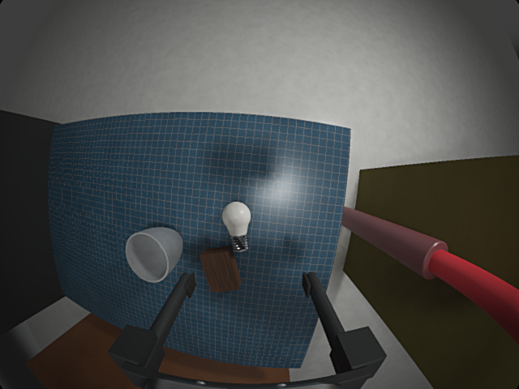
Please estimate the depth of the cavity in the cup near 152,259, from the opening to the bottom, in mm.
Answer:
Around 80 millimeters.
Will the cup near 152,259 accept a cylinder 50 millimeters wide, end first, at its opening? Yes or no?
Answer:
Yes.
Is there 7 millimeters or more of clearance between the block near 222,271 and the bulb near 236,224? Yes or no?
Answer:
No.
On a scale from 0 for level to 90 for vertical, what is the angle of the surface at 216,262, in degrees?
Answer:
Around 0 deg.
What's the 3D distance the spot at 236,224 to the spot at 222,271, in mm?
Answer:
Around 84 millimeters.
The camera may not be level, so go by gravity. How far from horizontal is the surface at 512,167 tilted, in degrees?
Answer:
Around 90 deg.
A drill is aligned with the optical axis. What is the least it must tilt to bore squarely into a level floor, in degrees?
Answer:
Around 5 deg.
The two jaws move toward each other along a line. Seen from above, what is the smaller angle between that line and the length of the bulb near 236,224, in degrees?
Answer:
Around 86 deg.
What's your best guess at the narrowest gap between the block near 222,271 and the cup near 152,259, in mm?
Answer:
Around 31 millimeters.
